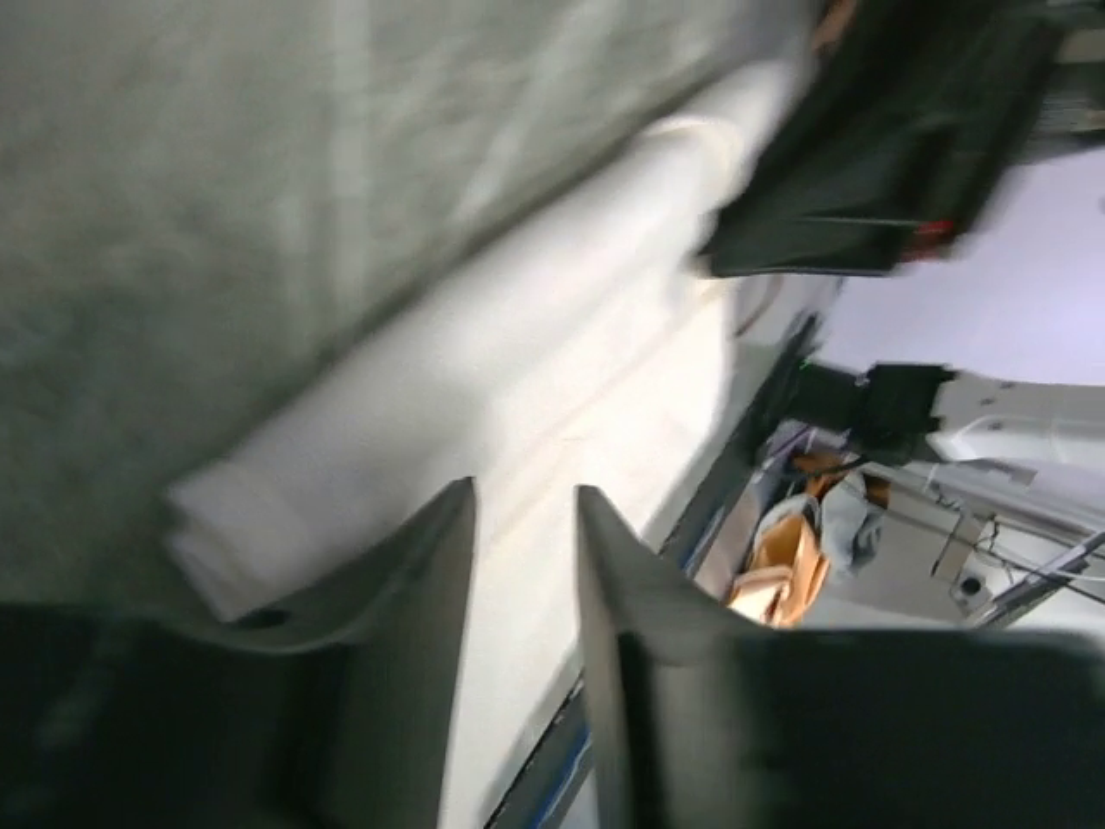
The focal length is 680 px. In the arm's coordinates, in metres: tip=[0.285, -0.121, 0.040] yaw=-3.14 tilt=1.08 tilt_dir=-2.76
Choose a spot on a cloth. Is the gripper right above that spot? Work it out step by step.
Cloth: at (520, 346)
Where the gripper would land: (448, 470)
Offset right in the picture ≈ 0.025 m
Offset up in the picture ≈ 0.024 m
Picture right, in the arm's axes = (cos(yaw), sin(yaw)) = (cos(-3.14), sin(-3.14)) = (-1.000, -0.002)
Picture up, in the arm's axes = (-sin(yaw), cos(yaw)) = (0.002, -1.000)
Move = offset right * picture right + offset up * picture up = 0.025 * (-1.000, -0.002) + 0.024 * (0.002, -1.000) = (-0.025, -0.024) m
Goal = tip + move = (0.285, -0.121) + (-0.025, -0.024) = (0.260, -0.145) m
Length of the move = sqrt((-0.025)^2 + (-0.024)^2) = 0.035 m
Lined up (within 0.02 m)? 0.035 >= 0.02, so no
